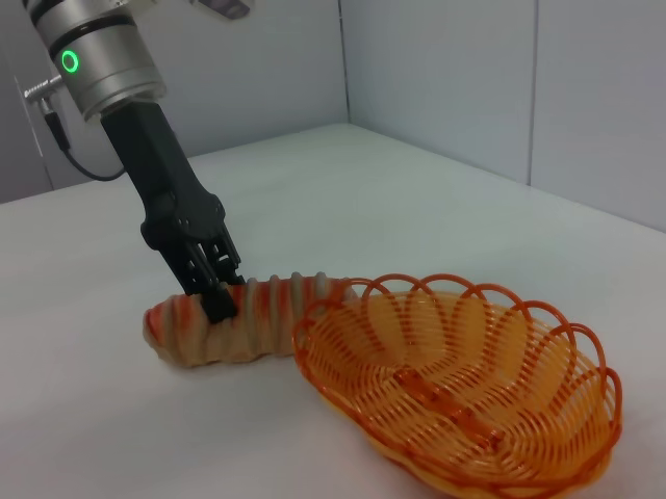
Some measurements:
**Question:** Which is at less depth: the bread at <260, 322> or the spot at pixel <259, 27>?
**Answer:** The closer one is the bread at <260, 322>.

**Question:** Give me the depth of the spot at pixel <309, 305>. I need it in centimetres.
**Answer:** The camera is 43.2 centimetres from the spot at pixel <309, 305>.

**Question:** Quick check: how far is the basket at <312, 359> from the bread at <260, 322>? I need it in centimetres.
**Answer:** It's about 6.1 centimetres.

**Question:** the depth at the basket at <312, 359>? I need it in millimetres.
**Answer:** 387 millimetres or so.

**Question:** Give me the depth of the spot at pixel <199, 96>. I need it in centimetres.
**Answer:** It's 92.2 centimetres away.

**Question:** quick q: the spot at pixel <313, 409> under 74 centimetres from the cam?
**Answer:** yes

